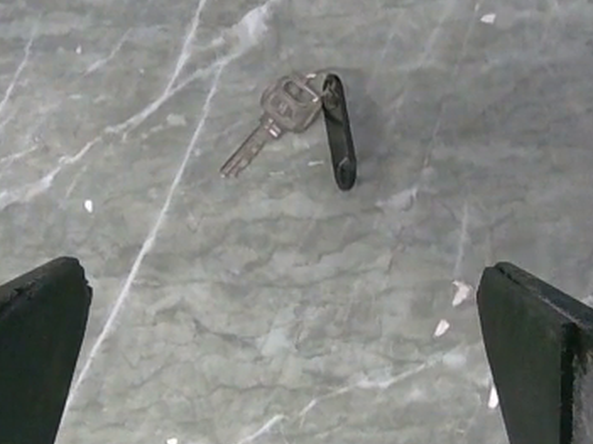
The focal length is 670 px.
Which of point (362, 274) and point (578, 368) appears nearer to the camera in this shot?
point (578, 368)

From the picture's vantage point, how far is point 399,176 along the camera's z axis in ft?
0.889

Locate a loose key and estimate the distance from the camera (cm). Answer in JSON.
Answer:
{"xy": [296, 124], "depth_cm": 28.2}

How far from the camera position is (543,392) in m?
0.113

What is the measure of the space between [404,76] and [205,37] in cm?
9.2

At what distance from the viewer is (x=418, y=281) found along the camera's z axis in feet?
0.864

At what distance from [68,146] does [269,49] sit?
0.333ft

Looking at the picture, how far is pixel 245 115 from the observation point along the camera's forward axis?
0.288 m

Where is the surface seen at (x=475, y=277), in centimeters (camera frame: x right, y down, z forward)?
(7.0, 2.2, 25.9)

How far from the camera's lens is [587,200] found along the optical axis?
0.255 meters

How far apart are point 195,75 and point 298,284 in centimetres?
10.5

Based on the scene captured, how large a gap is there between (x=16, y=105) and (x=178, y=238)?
10.5 centimetres

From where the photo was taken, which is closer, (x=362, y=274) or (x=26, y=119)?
(x=362, y=274)

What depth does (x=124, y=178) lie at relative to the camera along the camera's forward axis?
0.295 metres

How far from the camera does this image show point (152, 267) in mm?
286

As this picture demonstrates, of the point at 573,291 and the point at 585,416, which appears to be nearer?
the point at 585,416

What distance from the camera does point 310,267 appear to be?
0.273 metres

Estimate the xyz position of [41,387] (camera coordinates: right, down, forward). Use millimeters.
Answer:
(-48, 31, 127)
